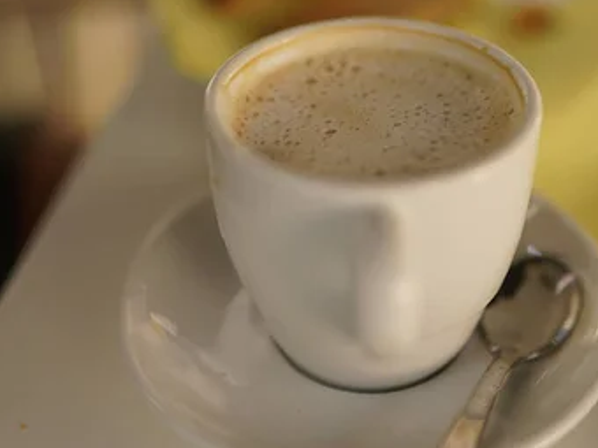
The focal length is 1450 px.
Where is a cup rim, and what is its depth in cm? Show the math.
Location: (394, 27)
Edge pixels: (204, 104), (539, 101)
Span in the image = √((539 - 204)² + (104 - 101)²) = 335 px
Physical span ≈ 8.2 cm
Depth = focal length × physical span / span in the image = 1450 × 8.2 / 335 = 35.5 cm
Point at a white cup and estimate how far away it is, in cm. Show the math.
Location: (370, 236)
Edge pixels: (328, 21), (401, 383)
Span in the image = √((401 - 328)² + (383 - 21)²) = 369 px
Physical span ≈ 8.5 cm
Depth = focal length × physical span / span in the image = 1450 × 8.5 / 369 = 33.4 cm
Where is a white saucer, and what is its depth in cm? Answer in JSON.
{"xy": [324, 422], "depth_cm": 34.4}
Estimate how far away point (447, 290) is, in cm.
33.7
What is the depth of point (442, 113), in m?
0.37
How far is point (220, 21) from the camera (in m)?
0.54
